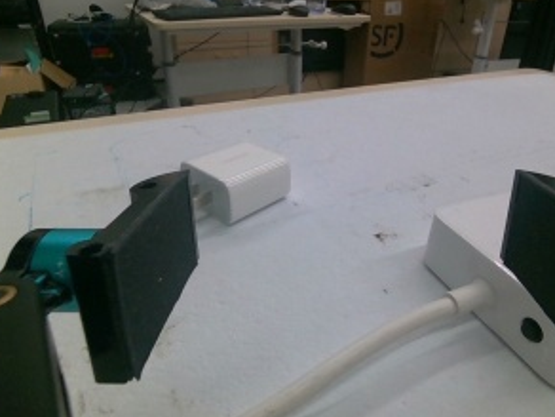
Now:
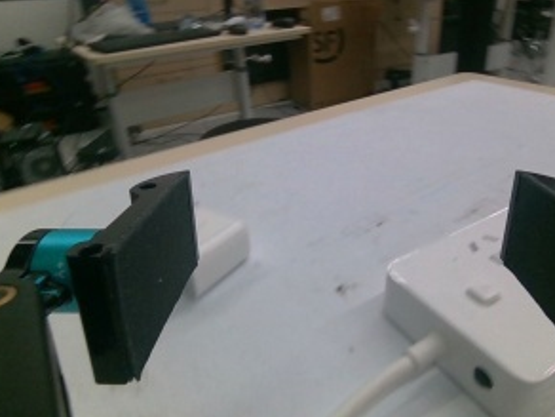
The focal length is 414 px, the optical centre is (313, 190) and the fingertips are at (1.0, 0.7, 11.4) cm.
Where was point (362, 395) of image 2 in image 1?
[394, 324]
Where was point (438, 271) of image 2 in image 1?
[490, 221]
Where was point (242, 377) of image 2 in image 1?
[269, 299]
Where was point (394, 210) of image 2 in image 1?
[443, 174]
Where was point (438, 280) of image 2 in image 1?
[488, 230]
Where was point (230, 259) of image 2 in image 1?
[269, 195]
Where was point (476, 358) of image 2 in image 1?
[525, 309]
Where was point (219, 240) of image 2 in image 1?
[262, 170]
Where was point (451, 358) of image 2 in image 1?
[496, 309]
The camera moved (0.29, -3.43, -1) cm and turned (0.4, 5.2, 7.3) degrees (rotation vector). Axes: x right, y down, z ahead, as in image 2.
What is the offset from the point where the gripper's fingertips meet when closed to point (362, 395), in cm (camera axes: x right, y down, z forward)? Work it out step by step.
Same point in image 1: (394, 324)
Lens distortion: small
With the camera's turn undone = (394, 324) rotated by (-0.4, -5.2, -7.3) degrees = (372, 316)
Disparity in y = 316 - 395 = -79 px
Pixels from centre = 316 - 190 = 126 px
Depth = (focal length × move down - pixels from centre × move ahead) / disparity = (414 × (-3.43) - 126 × (-1)) / (-79) = (-1420.02 - (-126)) / (-79) = -1294.02 / (-79) = 16.4 cm
Right of the camera = (x - centre x) × depth / focal length = (362 - 313) × 16.4 / 414 = 1.9 cm
Down from the camera = (y - centre y) × depth / focal length = (395 - 190) × 16.4 / 414 = 8.1 cm
From the fingertips = (right, down, depth) - fingertips = (1.9, 8.1, 16.4) - (1.0, 0.7, 11.4) = (0.9, 7.4, 5.0) cm
Would the fingertips close on that exact spot? no
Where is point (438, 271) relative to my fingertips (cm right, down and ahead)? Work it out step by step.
Same point in image 1: (490, 221)
Lens distortion: small
With the camera's turn undone = (490, 221) rotated by (-0.4, -5.2, -7.3) degrees = (450, 203)
Disparity in y = 203 - 271 = -68 px
Pixels from centre = 203 - 190 = 13 px
Depth = (focal length × move down - pixels from centre × move ahead) / disparity = (414 × (-3.43) - 13 × (-1)) / (-68) = (-1420.02 - (-13)) / (-68) = -1407.02 / (-68) = 20.7 cm
Right of the camera = (x - centre x) × depth / focal length = (438 - 313) × 20.7 / 414 = 6.2 cm
Down from the camera = (y - centre y) × depth / focal length = (271 - 190) × 20.7 / 414 = 4.0 cm
From the fingertips = (right, down, depth) - fingertips = (6.2, 4.0, 20.7) - (1.0, 0.7, 11.4) = (5.2, 3.3, 9.3) cm
Would the fingertips close on that exact spot? no
